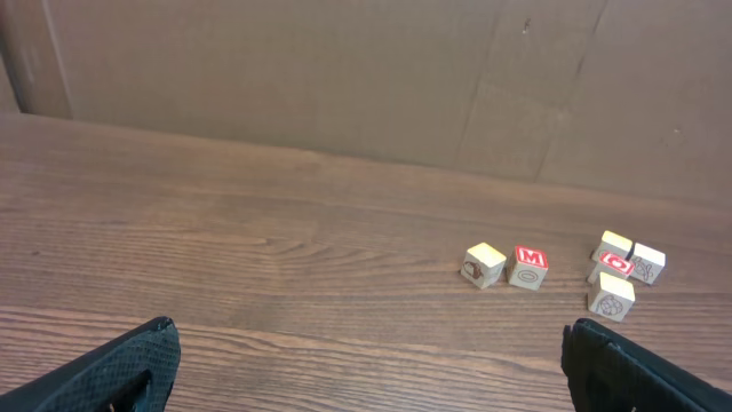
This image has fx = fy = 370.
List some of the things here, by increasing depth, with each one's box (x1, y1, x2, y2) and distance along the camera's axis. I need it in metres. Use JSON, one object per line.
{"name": "wooden letter block", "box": [588, 272, 635, 322], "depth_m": 0.351}
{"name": "wooden letter block", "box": [461, 243, 506, 290], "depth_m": 0.363}
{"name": "wooden letter block", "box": [507, 246, 548, 291], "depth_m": 0.373}
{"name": "wooden letter block", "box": [587, 252, 635, 284], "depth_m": 0.390}
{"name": "wooden letter block", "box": [630, 243, 666, 284], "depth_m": 0.412}
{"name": "wooden letter block", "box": [591, 231, 632, 261], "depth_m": 0.431}

